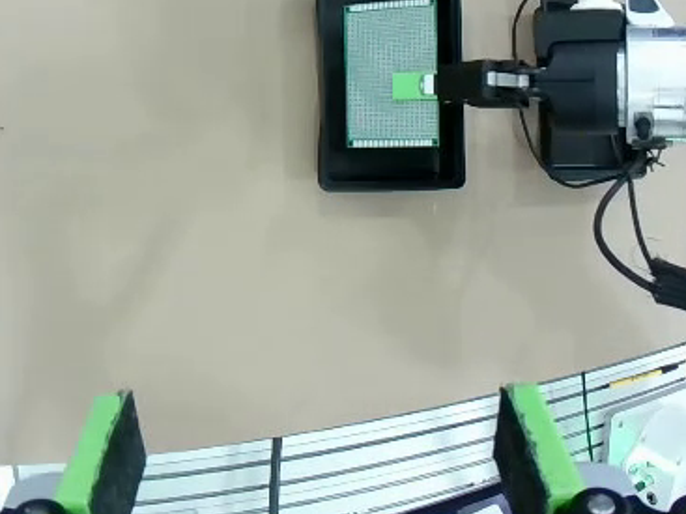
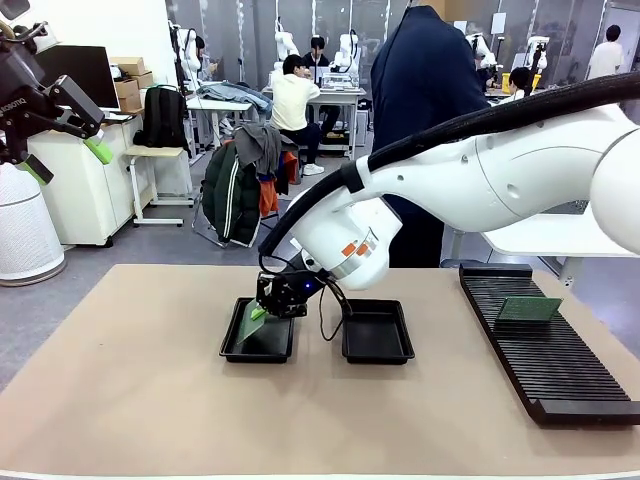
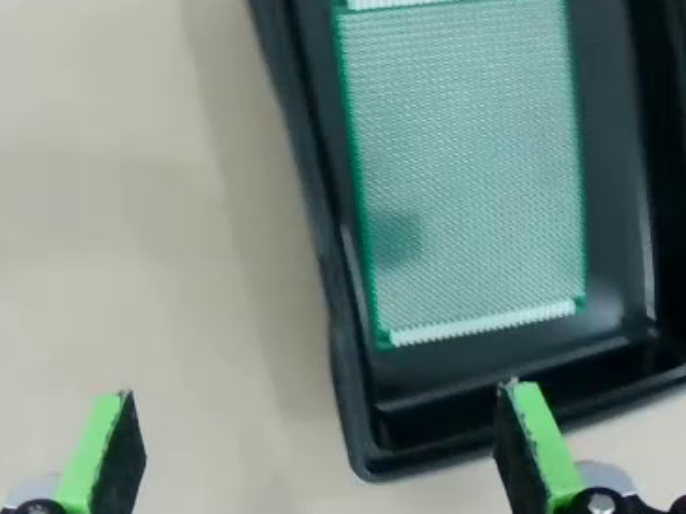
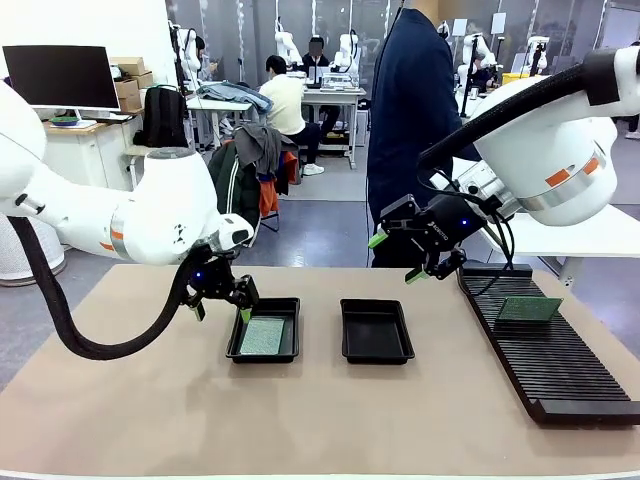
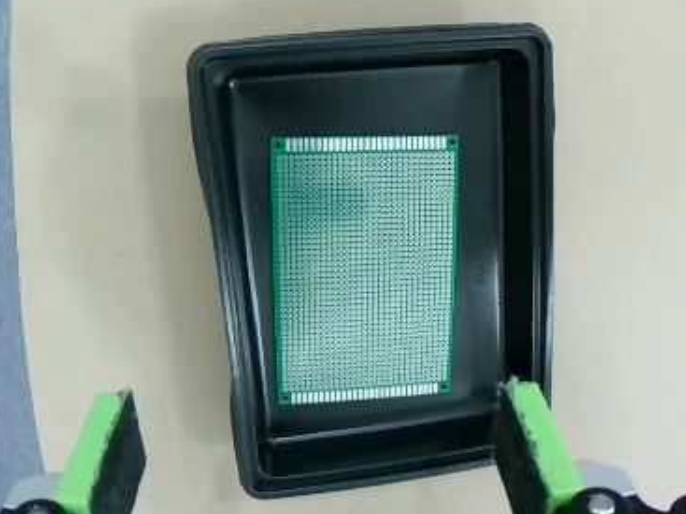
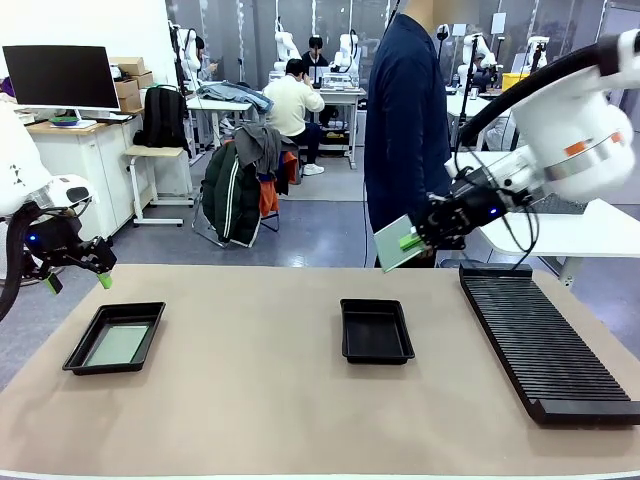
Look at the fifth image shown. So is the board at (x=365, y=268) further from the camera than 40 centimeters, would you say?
No.
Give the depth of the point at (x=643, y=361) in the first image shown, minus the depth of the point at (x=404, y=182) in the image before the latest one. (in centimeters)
64.6
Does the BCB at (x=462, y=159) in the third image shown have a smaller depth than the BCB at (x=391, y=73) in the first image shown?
Yes.
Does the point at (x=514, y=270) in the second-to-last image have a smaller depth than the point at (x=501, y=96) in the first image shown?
Yes.
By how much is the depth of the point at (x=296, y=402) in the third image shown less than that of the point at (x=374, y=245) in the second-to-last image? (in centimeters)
4.6
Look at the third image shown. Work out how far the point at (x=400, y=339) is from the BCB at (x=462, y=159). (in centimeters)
6.6
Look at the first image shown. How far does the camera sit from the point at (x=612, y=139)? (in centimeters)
68.9
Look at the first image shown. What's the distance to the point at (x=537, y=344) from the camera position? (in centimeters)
68.0
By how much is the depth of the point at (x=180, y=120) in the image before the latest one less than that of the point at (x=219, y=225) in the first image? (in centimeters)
28.1
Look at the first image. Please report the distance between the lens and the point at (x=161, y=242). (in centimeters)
52.6
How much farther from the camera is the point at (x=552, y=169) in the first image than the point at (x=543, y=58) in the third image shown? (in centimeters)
41.7
